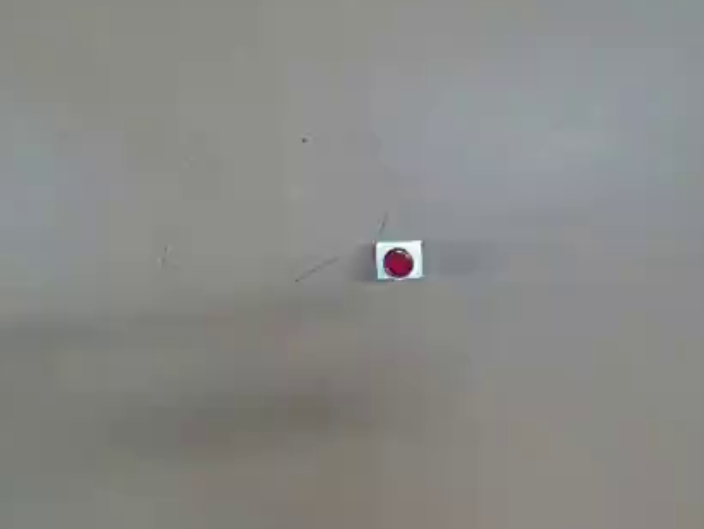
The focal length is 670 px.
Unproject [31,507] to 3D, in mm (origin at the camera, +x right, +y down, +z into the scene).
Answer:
(-305, 233, 640)

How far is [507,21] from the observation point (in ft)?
1.851

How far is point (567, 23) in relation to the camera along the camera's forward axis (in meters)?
0.560

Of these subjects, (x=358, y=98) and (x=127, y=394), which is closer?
(x=358, y=98)

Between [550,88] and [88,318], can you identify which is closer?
[550,88]

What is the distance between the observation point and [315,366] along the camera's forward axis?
0.603 metres

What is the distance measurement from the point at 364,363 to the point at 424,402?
66 mm

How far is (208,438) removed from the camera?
618 millimetres

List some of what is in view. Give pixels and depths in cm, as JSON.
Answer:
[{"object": "red switch", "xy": [397, 261], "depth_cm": 51.4}]

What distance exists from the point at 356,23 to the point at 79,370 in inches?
15.61

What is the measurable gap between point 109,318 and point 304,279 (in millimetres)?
183

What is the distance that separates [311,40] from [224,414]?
340 millimetres

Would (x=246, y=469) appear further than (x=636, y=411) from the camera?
Yes

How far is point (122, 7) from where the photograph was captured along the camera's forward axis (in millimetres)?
593

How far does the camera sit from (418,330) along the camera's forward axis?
592mm

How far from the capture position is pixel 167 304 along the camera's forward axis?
61.1 cm

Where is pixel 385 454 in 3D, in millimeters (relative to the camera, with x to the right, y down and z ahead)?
(31, 176, 604)

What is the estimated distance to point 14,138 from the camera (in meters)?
0.611
